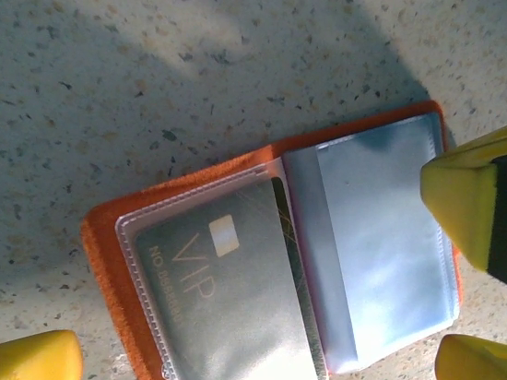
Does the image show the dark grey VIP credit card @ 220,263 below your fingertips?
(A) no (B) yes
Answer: A
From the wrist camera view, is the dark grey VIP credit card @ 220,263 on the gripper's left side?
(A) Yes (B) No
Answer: A
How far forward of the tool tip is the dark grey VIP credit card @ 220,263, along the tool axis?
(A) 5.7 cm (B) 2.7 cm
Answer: B
